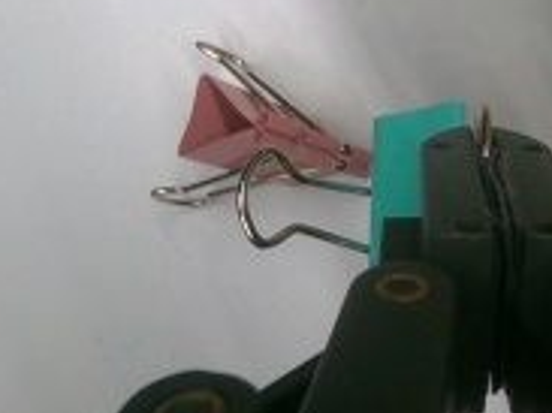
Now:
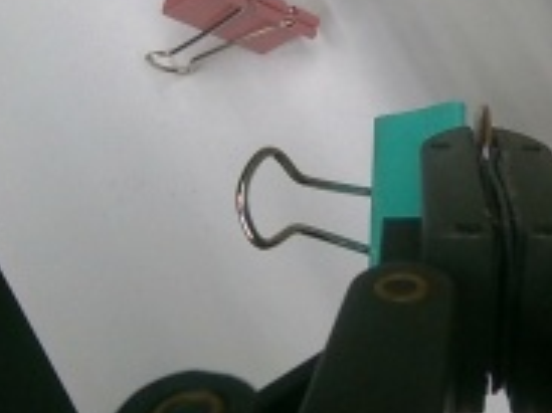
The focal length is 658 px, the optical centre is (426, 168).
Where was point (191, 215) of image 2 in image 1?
hidden
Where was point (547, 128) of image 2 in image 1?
out of view
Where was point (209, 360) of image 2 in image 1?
out of view
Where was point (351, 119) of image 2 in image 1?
hidden
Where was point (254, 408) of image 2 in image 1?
on the gripper
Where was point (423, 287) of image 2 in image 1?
on the gripper
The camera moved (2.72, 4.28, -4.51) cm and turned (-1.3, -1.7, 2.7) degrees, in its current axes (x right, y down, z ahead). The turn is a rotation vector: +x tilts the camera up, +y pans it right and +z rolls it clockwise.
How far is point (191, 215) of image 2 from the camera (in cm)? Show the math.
Same point in image 1: hidden, so can't triangulate
Depth by eye: about 23.1 cm
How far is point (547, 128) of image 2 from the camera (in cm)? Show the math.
Same point in image 1: out of view, so can't triangulate
Depth by eye: about 22.5 cm
